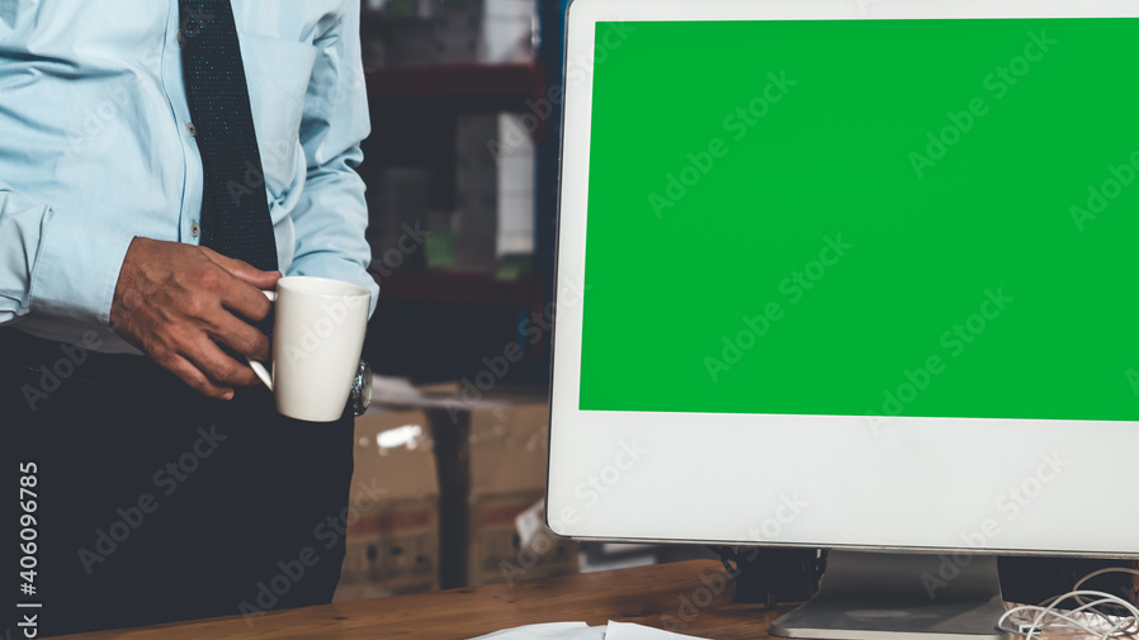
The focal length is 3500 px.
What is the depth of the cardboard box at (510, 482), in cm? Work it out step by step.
Edge pixels: (487, 399), (507, 582)
Real size ≈ 25.8 cm
Size in the image = √((507 − 487)² + (582 − 399)²) = 184 px
Distance from the camera = focal length × real size / size in the image = 3500 × 25.8 / 184 = 490.8 cm
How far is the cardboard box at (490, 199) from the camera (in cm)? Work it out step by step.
Edge pixels: (492, 113), (491, 265)
Real size ≈ 24.9 cm
Size in the image = √((492 − 491)² + (265 − 113)²) = 152 px
Distance from the camera = focal length × real size / size in the image = 3500 × 24.9 / 152 = 573.4 cm
